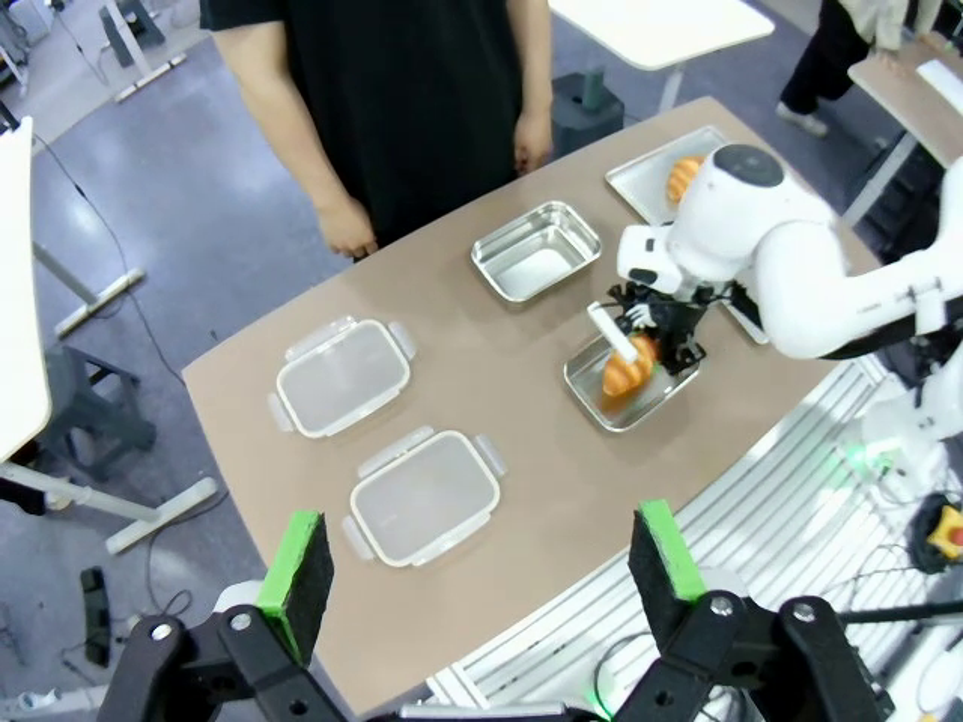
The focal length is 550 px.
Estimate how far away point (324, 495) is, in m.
0.731
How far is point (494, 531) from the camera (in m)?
0.711
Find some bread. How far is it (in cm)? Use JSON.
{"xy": [623, 384], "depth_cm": 69.5}
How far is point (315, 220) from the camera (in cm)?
199.3
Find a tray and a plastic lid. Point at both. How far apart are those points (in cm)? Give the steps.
Tray: pixel (549, 244), depth ≈ 88.3 cm
Plastic lid: pixel (342, 379), depth ≈ 79.0 cm
Difference across the image ≈ 38.8 cm
Depth difference = 88.3 - 79.0 = 9.3 cm
Distance = √(difference across the image² + depth difference²) = √(38.8² + 9.3²) = 39.9 cm
